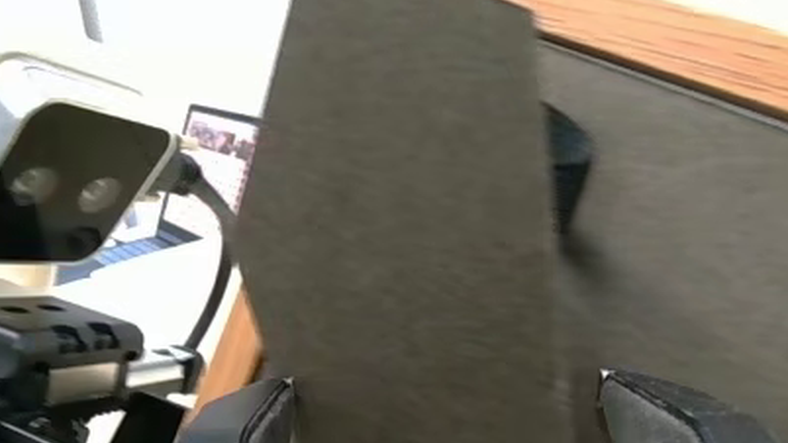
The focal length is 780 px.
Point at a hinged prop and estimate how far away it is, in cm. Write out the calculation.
Position in the image: (422, 373)
Endpoints: (297, 380), (557, 357)
Size in pixels = √((557 - 297)² + (380 - 357)²) = 261 px
True size ≈ 3.4 cm
Depth = focal length × true size / size in pixels = 780 × 3.4 / 261 = 10.2 cm
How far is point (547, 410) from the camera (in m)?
0.100
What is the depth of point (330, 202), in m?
0.101
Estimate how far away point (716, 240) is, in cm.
11.6
